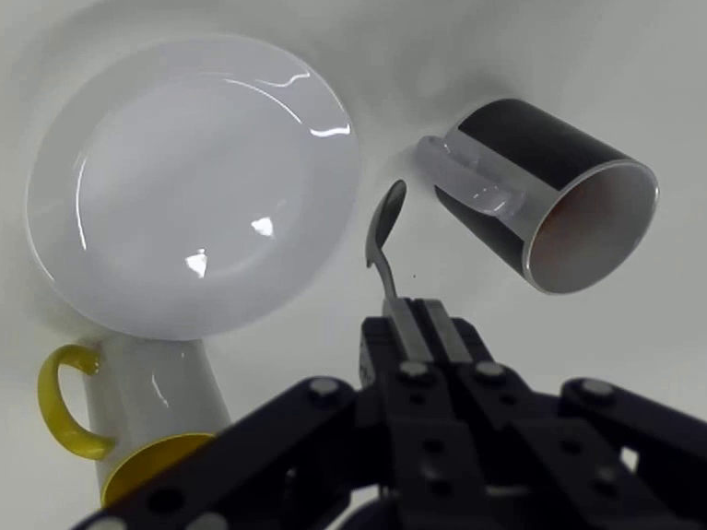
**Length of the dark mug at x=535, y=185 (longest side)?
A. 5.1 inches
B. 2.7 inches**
A

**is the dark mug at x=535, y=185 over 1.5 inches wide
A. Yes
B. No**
A

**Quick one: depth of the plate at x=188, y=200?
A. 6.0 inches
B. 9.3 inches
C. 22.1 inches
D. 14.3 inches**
D

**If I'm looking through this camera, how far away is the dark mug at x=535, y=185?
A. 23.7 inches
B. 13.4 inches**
B

